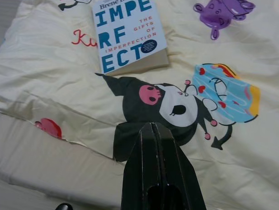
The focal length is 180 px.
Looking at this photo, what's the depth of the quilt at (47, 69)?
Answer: 33.6 cm.
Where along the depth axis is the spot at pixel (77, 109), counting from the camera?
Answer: 30.6 cm.
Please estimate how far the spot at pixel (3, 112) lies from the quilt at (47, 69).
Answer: 14.8 cm.
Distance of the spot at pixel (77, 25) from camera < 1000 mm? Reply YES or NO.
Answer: YES.
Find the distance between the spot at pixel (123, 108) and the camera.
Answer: 30.9 cm.
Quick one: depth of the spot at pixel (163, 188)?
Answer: 6.6 cm.
